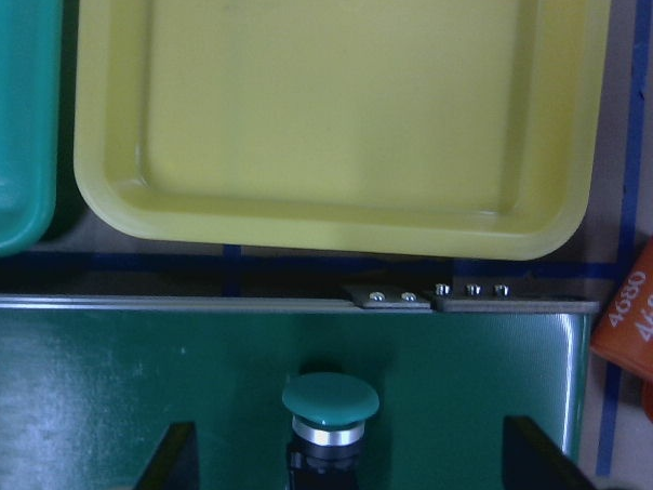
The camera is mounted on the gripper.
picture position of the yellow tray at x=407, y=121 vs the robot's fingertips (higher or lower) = Higher
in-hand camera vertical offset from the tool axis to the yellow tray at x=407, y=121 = Up by 4.5 inches
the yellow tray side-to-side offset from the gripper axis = Right by 1.7 inches
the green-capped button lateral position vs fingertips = Left by 0.2 inches
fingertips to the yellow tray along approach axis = 5.3 inches
